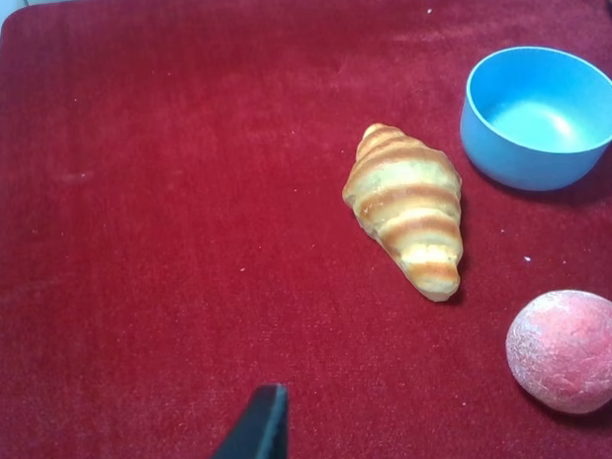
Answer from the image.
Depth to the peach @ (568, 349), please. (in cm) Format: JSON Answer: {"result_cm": 30.5}
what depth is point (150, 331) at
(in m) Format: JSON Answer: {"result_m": 0.374}
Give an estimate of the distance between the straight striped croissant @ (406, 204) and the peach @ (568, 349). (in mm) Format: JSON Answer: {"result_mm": 129}
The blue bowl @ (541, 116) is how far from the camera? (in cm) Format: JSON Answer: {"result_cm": 48.7}
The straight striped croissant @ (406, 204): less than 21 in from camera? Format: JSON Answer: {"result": true}
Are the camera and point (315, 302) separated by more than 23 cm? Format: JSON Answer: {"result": true}
